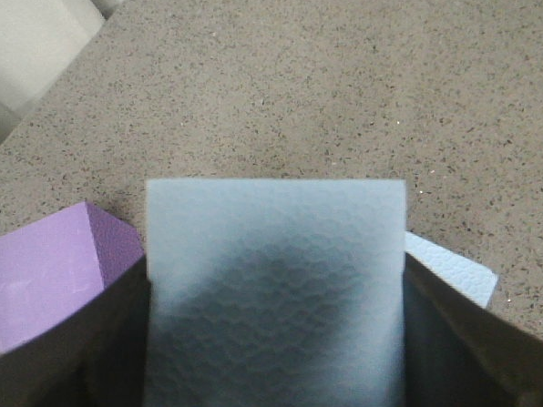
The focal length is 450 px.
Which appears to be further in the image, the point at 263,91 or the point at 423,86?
the point at 263,91

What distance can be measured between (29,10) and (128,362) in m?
0.319

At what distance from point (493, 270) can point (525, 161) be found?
0.231 ft

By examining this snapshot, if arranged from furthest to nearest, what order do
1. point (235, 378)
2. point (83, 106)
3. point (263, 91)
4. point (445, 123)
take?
point (83, 106) > point (263, 91) > point (445, 123) > point (235, 378)

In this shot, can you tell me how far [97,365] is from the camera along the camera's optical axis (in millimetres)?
75

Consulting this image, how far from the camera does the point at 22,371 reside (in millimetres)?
67

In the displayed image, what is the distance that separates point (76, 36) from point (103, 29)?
22mm

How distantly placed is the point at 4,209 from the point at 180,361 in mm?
283

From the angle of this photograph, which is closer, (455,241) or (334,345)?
(334,345)

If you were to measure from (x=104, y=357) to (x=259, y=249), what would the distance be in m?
0.036

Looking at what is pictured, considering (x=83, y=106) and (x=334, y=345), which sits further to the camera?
(x=83, y=106)

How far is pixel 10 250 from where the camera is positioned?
239mm

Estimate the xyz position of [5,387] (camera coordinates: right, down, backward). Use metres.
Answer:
(-0.036, 0.025, -0.063)

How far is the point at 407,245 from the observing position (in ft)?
0.653

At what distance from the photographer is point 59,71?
1.204 ft

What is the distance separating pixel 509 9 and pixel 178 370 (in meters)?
0.323

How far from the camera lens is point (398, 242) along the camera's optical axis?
0.101 metres

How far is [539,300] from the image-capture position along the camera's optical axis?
9.54 inches

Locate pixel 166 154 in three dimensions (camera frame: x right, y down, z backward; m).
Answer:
(-0.074, -0.035, -0.314)

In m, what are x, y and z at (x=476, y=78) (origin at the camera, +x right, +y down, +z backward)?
(0.135, -0.082, -0.290)

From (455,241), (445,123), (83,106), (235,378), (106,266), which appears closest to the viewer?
(235,378)

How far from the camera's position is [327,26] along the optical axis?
12.80 inches

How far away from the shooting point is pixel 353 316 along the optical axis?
0.098 meters
